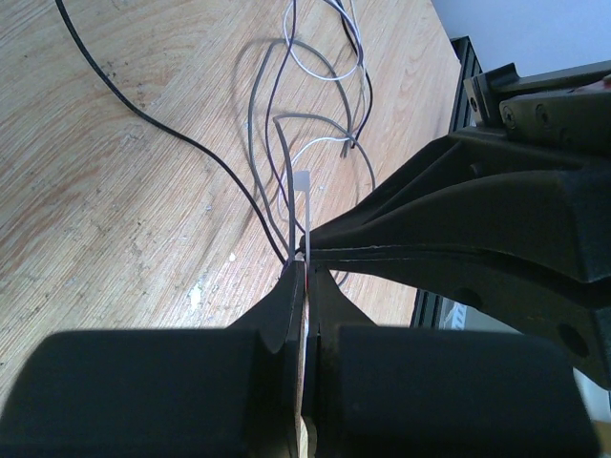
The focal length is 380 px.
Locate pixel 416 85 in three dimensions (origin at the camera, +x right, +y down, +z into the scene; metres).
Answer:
(0.140, -0.183, 0.471)

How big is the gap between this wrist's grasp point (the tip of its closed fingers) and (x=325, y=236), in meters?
0.022

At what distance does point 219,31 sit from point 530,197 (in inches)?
9.33

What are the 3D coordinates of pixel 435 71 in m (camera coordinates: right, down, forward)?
(0.183, -0.224, 0.524)

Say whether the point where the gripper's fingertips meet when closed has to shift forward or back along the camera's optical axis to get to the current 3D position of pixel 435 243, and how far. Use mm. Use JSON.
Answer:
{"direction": "back", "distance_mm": 35}

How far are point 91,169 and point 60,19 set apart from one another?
0.240 ft

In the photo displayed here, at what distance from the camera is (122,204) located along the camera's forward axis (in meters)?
0.192

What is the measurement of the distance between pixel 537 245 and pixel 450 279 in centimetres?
3.7

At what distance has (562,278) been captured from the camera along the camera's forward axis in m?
0.084

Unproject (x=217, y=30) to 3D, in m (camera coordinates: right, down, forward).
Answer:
(-0.059, -0.134, 0.248)

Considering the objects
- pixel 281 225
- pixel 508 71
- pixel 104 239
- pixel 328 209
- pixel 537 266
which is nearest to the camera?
pixel 537 266

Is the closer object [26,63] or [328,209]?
[26,63]

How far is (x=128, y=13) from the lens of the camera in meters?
0.204

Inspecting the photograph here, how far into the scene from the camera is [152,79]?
0.211 meters

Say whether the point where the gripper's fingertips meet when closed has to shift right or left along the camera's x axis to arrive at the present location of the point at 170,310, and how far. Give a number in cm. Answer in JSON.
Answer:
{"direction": "left", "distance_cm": 6.9}

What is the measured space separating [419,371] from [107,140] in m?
0.202

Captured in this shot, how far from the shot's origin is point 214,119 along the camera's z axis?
0.786 feet

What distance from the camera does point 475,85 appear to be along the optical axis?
0.457 feet

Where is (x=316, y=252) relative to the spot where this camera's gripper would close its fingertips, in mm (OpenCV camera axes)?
(11, -8, 11)

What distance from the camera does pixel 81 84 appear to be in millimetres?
183

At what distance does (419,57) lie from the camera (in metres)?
0.486

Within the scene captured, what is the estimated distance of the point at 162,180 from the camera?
0.210 m

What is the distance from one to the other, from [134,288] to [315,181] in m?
0.166

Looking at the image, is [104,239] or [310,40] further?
[310,40]

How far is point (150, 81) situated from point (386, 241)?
6.53 inches

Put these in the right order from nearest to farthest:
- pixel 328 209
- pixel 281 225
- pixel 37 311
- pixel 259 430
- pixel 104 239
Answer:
pixel 259 430
pixel 37 311
pixel 104 239
pixel 281 225
pixel 328 209

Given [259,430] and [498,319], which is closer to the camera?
[259,430]
